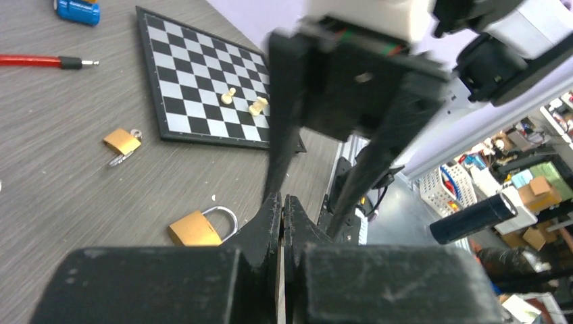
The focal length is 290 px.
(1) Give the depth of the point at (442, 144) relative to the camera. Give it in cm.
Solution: Depth: 88.9 centimeters.
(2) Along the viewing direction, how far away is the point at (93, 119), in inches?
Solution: That's 15.8 inches.
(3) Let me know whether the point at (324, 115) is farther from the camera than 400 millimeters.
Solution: No
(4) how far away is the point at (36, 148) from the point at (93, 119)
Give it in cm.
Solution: Best guess: 8.1 centimeters.
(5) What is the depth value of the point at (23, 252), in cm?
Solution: It's roughly 28.1 centimeters from the lens.
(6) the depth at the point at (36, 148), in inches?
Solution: Maybe 13.3 inches.
